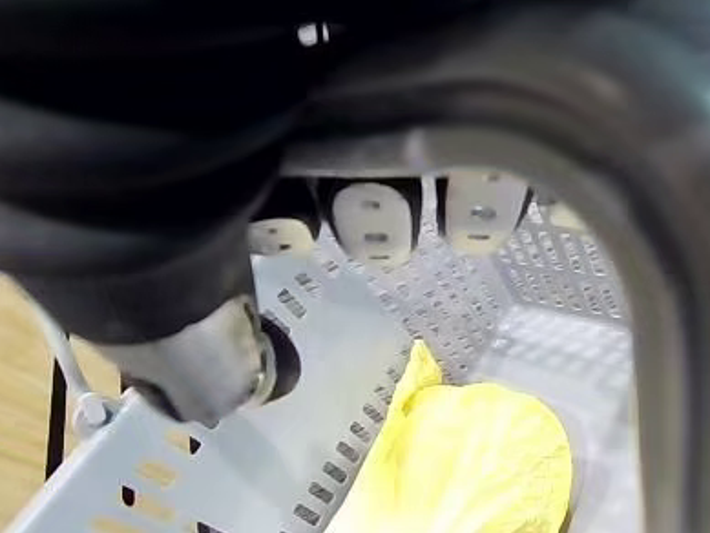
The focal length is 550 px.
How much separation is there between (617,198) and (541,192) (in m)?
0.01

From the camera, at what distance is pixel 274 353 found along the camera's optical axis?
4.61 inches

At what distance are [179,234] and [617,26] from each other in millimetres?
52

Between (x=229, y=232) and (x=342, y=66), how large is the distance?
1.00 inches

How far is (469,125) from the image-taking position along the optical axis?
0.202 ft

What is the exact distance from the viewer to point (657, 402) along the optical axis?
0.221ft

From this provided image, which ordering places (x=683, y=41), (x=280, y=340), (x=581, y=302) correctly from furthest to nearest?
(x=581, y=302)
(x=280, y=340)
(x=683, y=41)

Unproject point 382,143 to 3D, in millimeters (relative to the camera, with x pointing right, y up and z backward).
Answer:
(4, 15, -69)

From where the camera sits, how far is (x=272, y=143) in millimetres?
67

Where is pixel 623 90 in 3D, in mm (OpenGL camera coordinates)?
(26, 17, -51)

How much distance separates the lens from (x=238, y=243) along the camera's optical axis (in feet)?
0.25

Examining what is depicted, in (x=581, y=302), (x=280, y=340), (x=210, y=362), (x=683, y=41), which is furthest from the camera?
(x=581, y=302)

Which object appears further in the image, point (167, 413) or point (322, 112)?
point (167, 413)

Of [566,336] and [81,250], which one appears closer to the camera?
[81,250]

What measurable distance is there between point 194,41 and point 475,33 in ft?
0.09

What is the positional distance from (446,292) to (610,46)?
0.30 metres

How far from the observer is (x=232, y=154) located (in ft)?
0.20

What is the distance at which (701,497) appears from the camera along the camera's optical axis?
0.07m

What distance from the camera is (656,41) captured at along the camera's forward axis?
5.0cm

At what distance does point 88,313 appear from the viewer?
2.82 inches

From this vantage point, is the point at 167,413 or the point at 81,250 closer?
the point at 81,250

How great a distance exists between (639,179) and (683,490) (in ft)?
0.15

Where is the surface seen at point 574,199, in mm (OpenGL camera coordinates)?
(25, 7, -60)
